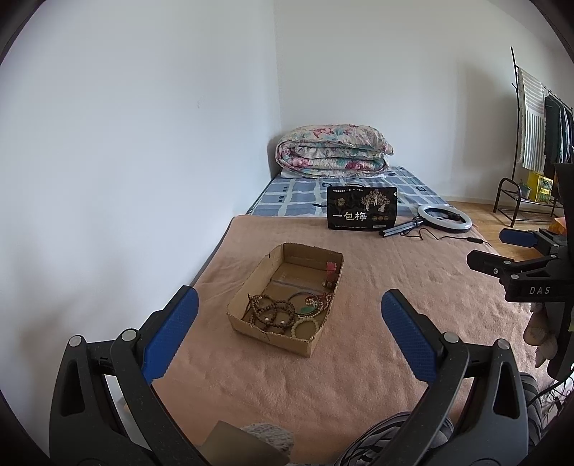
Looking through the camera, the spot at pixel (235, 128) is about 802 millimeters away.
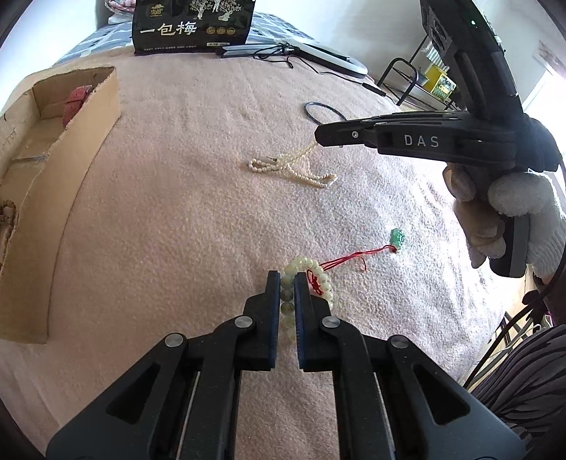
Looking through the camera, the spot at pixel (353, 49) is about 1417 millimeters away.
